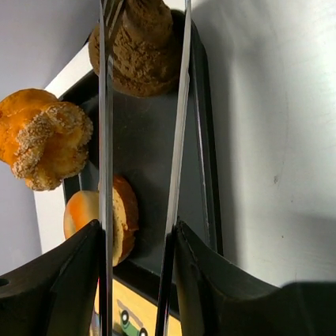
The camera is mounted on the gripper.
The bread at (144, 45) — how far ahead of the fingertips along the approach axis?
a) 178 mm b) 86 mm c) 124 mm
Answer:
c
